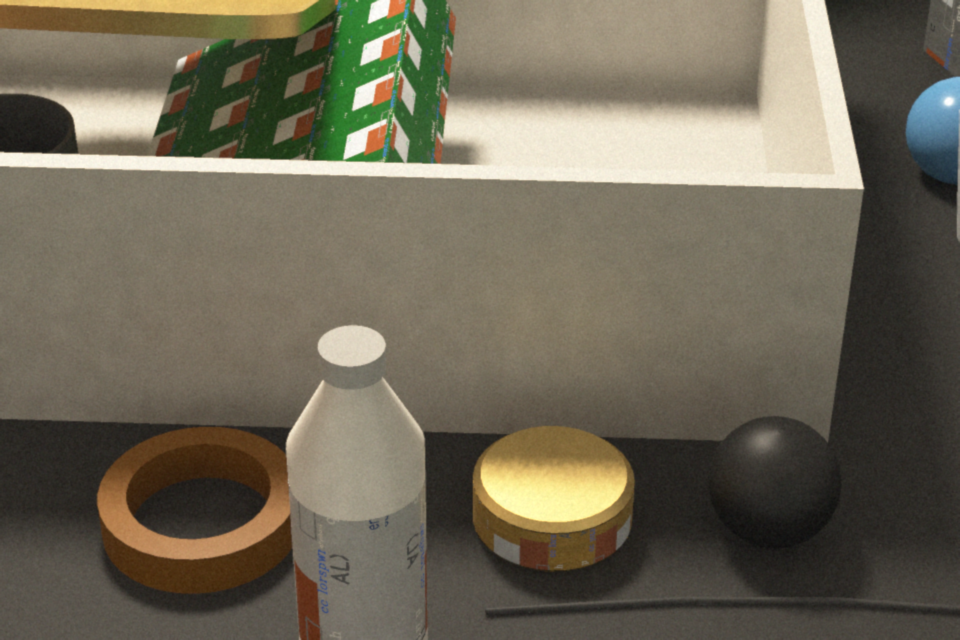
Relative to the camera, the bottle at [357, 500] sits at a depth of ninety centimetres.
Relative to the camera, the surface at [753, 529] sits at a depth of one hundred three centimetres.
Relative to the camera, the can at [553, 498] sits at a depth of one hundred four centimetres.
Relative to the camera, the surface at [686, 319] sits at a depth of one hundred eight centimetres.
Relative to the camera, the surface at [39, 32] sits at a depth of one hundred forty-three centimetres.
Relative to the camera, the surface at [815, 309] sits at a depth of one hundred seven centimetres.
